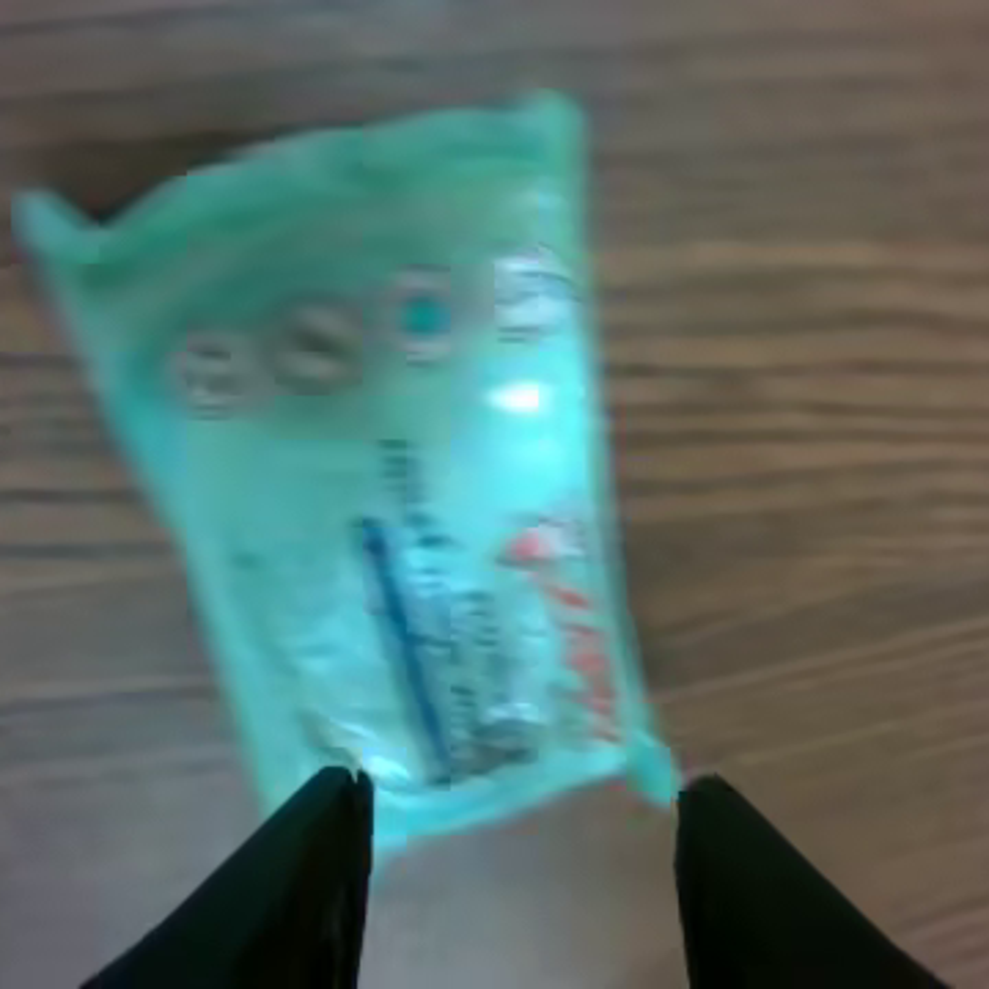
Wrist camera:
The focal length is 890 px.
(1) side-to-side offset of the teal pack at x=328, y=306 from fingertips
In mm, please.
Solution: That's 29 mm to the left.
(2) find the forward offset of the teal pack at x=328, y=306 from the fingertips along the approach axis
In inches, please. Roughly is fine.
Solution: 2 in in the pointing direction.
